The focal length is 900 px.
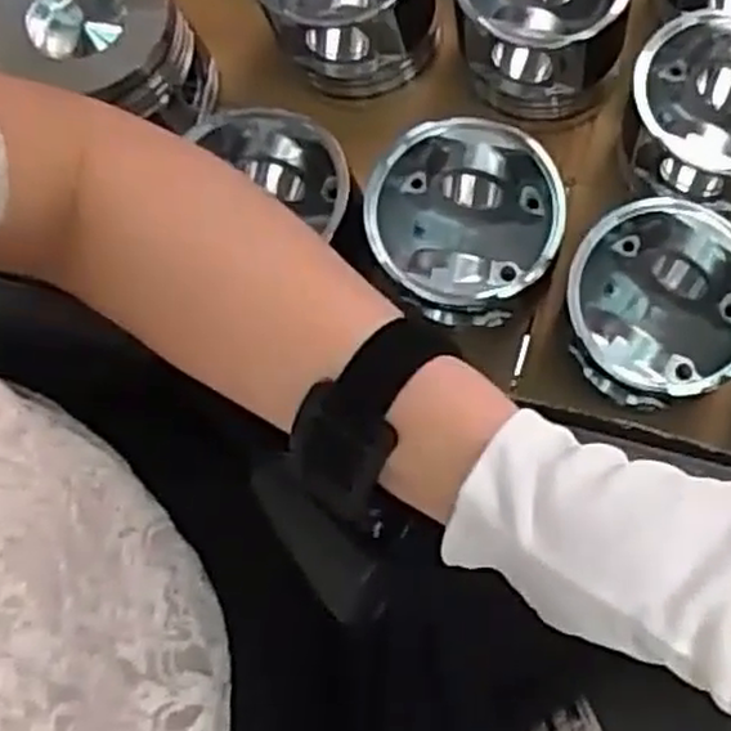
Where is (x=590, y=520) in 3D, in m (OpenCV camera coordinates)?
(0.066, 0.044, 0.257)

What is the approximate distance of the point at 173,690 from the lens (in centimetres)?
34.5

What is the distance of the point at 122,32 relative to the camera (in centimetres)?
61.3

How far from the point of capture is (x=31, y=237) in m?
0.367

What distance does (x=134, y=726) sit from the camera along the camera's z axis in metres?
0.327

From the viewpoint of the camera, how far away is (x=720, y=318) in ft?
1.676

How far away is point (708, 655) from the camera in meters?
0.231

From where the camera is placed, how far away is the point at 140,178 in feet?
1.151

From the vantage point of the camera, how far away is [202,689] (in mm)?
355

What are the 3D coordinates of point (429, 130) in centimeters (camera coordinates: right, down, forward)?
(4.0, -13.8, 51.8)

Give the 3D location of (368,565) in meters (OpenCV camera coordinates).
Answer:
(0.004, 0.069, 0.326)

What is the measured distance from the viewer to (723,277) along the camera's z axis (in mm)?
497

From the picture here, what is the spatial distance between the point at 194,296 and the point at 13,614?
5.45 inches
